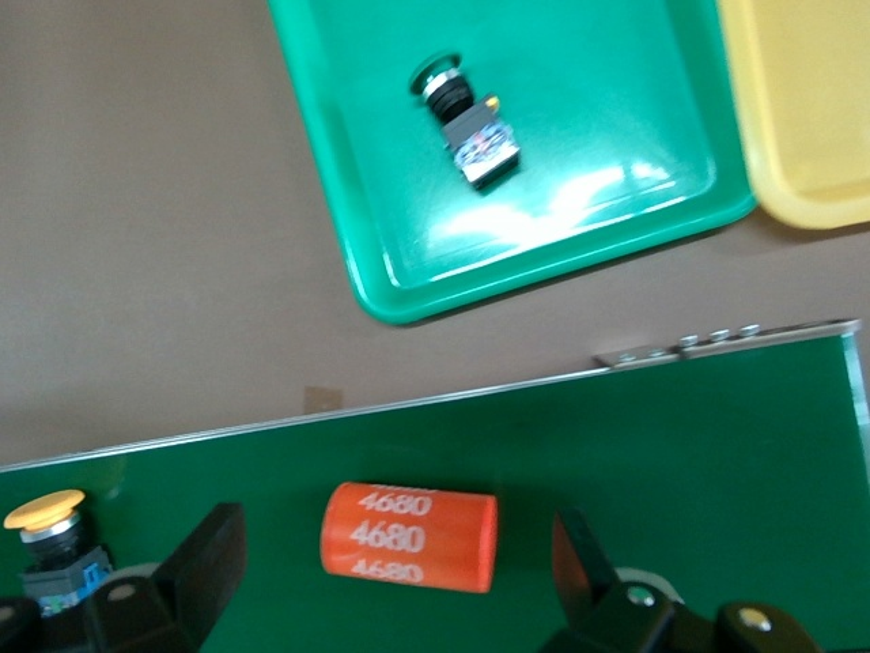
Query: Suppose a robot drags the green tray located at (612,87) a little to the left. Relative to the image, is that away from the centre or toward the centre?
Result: toward the centre
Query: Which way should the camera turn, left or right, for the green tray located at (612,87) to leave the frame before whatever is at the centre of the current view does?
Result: left
